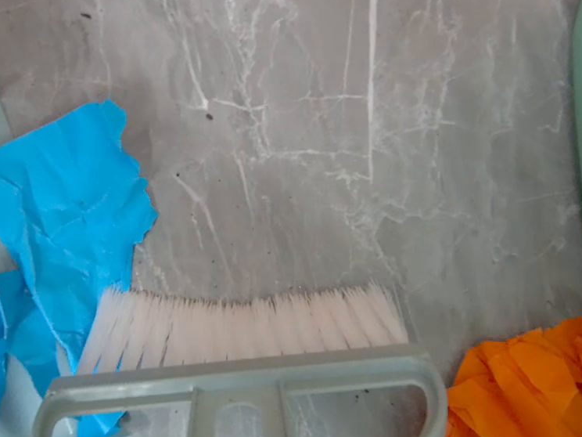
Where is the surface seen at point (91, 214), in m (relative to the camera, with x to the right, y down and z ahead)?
(-0.069, -0.001, 0.176)

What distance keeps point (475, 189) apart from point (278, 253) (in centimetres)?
8.5

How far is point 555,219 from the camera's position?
22.8cm

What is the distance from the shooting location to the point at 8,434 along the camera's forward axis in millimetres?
165

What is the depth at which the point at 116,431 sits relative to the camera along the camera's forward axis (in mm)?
171

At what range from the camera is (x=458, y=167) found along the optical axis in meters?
0.22

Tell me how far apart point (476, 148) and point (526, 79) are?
1.54 inches

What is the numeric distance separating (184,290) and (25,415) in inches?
2.57

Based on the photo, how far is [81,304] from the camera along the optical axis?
0.17m

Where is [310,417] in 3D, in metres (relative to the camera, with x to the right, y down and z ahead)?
(0.006, 0.067, 0.190)

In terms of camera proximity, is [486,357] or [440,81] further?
[440,81]

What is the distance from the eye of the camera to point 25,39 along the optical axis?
7.49 inches

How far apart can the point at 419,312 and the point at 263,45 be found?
4.52 inches

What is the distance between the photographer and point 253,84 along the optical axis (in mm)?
208

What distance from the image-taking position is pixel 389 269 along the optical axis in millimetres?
207

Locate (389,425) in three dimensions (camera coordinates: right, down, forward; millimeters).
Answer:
(35, 71, 196)

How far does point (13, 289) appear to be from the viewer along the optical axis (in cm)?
16.6

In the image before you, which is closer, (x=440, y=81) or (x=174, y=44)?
(x=174, y=44)

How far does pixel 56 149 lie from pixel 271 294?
89 mm
